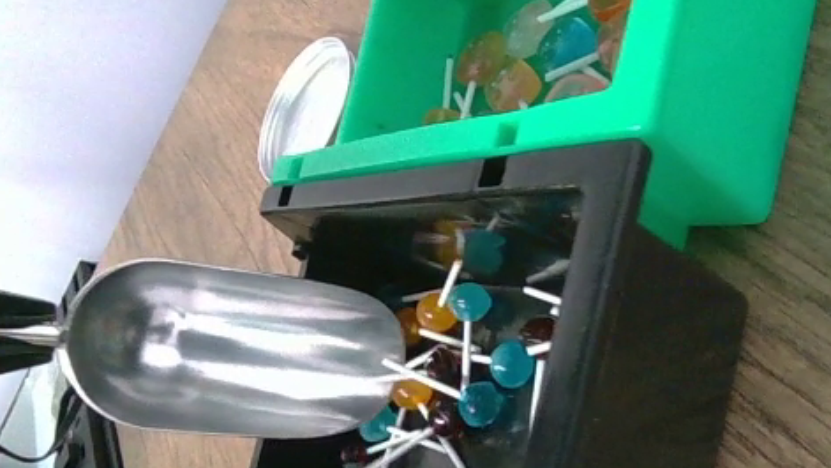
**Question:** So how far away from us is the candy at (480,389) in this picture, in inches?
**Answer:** 9.0 in

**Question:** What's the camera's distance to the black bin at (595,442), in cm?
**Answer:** 13.1 cm

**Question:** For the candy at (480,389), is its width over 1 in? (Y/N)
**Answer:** N

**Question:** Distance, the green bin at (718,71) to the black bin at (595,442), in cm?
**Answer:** 8.6 cm

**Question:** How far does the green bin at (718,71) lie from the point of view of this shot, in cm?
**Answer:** 14.8 cm

